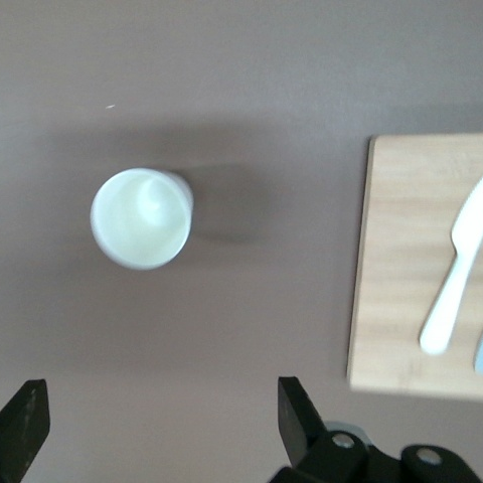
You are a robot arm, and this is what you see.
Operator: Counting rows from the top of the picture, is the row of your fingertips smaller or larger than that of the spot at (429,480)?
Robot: smaller
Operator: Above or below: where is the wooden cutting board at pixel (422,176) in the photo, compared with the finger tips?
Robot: above
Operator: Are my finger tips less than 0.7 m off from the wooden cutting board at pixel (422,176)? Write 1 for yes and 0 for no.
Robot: 1
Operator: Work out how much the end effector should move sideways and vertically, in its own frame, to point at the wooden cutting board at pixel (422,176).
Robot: 0.204 m to the right and 0.096 m up
